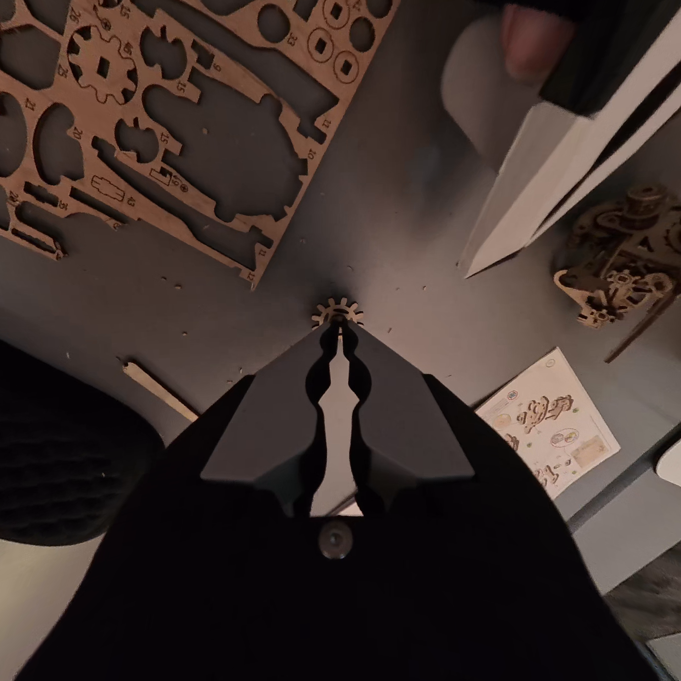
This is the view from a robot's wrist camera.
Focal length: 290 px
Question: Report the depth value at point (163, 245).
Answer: 14.1 centimetres.

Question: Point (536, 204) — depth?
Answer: 8.8 centimetres.

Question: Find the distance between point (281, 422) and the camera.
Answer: 7.7 centimetres.

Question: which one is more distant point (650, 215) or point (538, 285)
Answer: Point (538, 285).

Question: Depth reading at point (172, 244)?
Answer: 14.1 centimetres.

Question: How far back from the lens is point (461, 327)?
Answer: 18.0 centimetres.

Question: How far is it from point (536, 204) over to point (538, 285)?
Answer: 10.6 centimetres.

